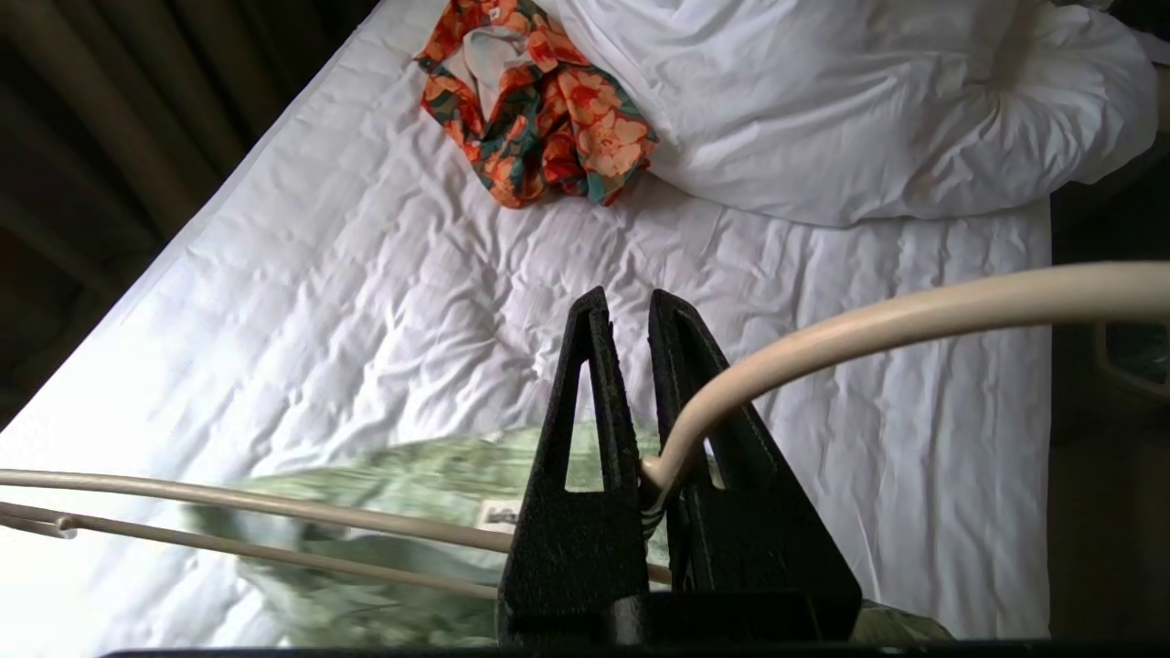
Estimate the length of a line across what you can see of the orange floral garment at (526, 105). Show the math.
Actual span ≈ 22.2 cm
Edge pixels: (470, 163), (579, 52)
Apparent span = sqrt((579 - 470)^2 + (163 - 52)^2) = 156 px
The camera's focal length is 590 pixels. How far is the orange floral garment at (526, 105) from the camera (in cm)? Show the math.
Depth = focal length * actual span / apparent span = 590 * 22.2 / 156 = 84.0 cm
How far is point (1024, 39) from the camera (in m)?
0.891
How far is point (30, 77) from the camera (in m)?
1.233
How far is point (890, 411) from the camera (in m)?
0.723
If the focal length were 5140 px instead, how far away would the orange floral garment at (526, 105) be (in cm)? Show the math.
Depth = focal length * actual span / apparent span = 5140 * 22.2 / 156 = 731.5 cm
